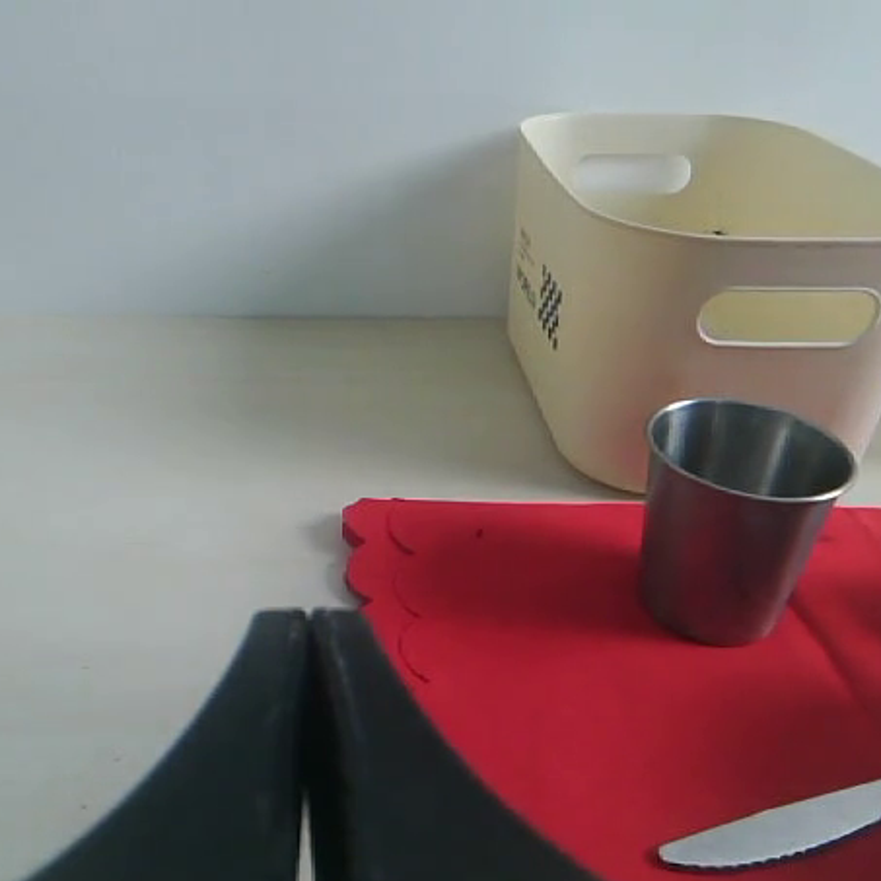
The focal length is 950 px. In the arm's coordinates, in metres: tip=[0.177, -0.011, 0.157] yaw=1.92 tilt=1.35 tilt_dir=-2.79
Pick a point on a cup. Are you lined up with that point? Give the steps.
Cup: at (728, 524)
Going straight down, the gripper lands: below the picture
Error right in the picture ~ 0.156 m
Error up in the picture ~ 0.200 m
Picture right, in the arm's axes = (cos(yaw), sin(yaw)) = (cos(1.92), sin(1.92)) = (-0.342, 0.940)
Picture up, in the arm's axes = (-sin(yaw), cos(yaw)) = (-0.940, -0.342)
Move = error right * picture right + error up * picture up = 0.156 * (-0.342, 0.940) + 0.200 * (-0.940, -0.342) = (-0.241, 0.078) m
Target = tip + move = (0.177, -0.011) + (-0.241, 0.078) = (-0.064, 0.067) m
Distance to move = sqrt((-0.241)**2 + 0.078**2) = 0.253 m
Lined up (within 0.02 m)? 0.253 >= 0.02, so no
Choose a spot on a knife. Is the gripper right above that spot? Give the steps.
Knife: at (798, 827)
Going straight down, the gripper lands: below the picture
Error right in the picture ~ 0.156 m
Error up in the picture ~ 0.107 m
Picture right, in the arm's axes = (cos(yaw), sin(yaw)) = (cos(1.92), sin(1.92)) = (-0.342, 0.940)
Picture up, in the arm's axes = (-sin(yaw), cos(yaw)) = (-0.940, -0.342)
Move = error right * picture right + error up * picture up = 0.156 * (-0.342, 0.940) + 0.107 * (-0.940, -0.342) = (-0.154, 0.110) m
Target = tip + move = (0.177, -0.011) + (-0.154, 0.110) = (0.023, 0.099) m
Distance to move = sqrt((-0.154)**2 + 0.110**2) = 0.189 m
Lined up (within 0.02 m)? 0.189 >= 0.02, so no
